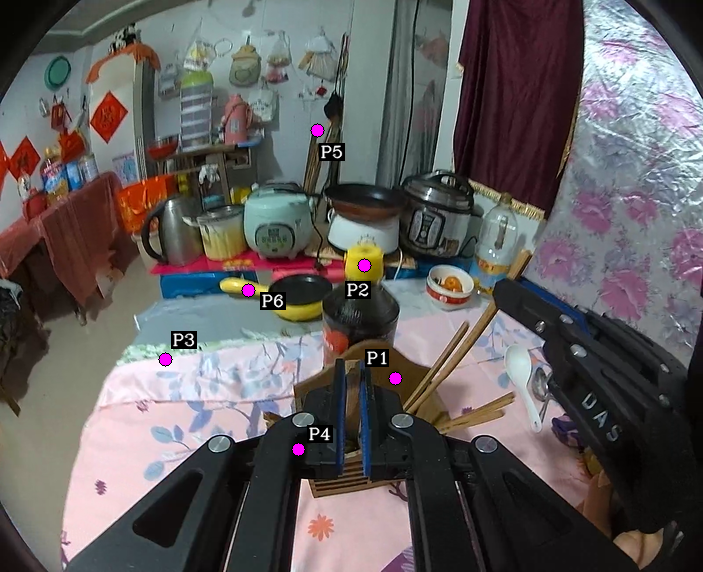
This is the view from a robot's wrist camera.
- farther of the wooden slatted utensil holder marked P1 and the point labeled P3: point labeled P3
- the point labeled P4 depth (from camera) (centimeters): 7.1
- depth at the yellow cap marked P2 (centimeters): 23.1
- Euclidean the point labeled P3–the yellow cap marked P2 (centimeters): 43.7
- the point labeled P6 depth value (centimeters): 62.4
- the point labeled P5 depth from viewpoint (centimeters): 186.9
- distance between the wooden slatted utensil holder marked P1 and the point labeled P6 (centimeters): 47.8
